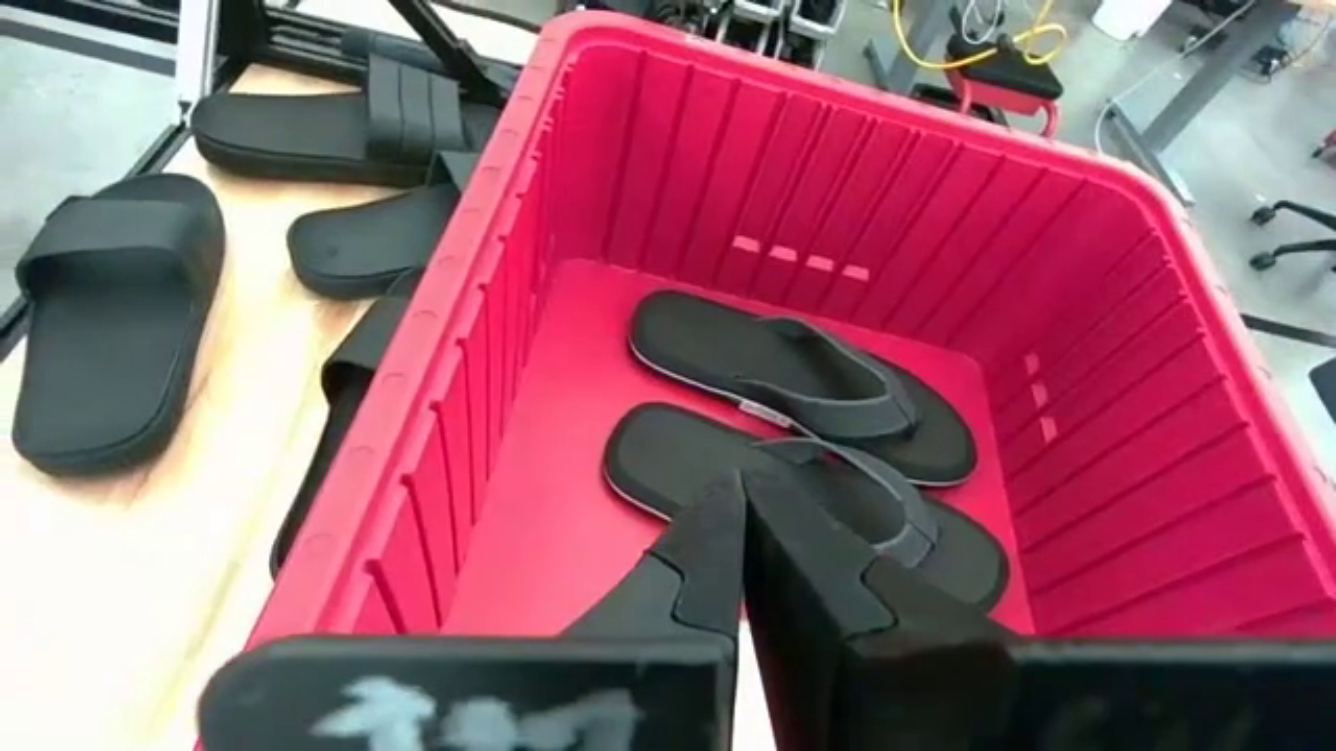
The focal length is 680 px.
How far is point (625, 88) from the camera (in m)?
0.46
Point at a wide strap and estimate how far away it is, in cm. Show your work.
Location: (414, 117)
Edge pixels: (368, 109), (460, 109)
Apparent span = 460 − 368 = 92 px
Actual span ≈ 7.5 cm
Distance from the camera = focal length × actual span ÷ apparent span = 680 × 7.5 ÷ 92 = 55.4 cm
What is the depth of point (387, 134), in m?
0.54
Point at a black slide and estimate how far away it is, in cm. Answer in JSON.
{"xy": [117, 270], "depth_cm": 43.0}
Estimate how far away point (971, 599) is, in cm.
44.5
